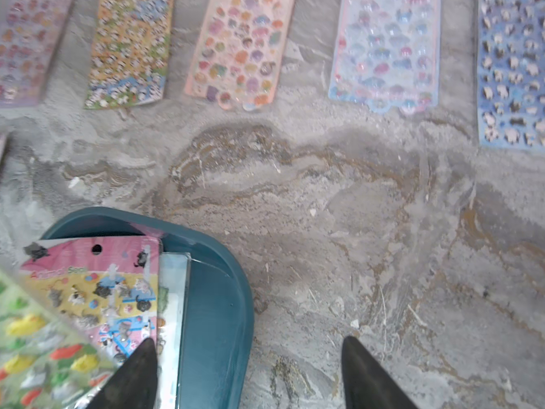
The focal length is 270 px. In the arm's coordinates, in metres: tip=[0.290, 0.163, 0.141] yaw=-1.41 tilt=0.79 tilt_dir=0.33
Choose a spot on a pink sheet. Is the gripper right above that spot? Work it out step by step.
Pink sheet: at (104, 279)
Spot straight below the gripper: (279, 319)
Error right in the picture ≈ -0.135 m
Error up in the picture ≈ 0.027 m
Picture right, in the arm's axes = (cos(yaw), sin(yaw)) = (cos(-1.41), sin(-1.41)) = (0.160, -0.987)
Picture up, in the arm's axes = (-sin(yaw), cos(yaw)) = (0.987, 0.160)
Move = error right × picture right + error up × picture up = -0.135 × (0.160, -0.987) + 0.027 × (0.987, 0.160) = (0.005, 0.138) m
Goal = tip + move = (0.290, 0.163) + (0.005, 0.138) = (0.295, 0.301) m
Length of the move = √(0.005² + 0.138²) = 0.138 m
Lined up (within 0.02 m)? 0.138 ≥ 0.02, so no
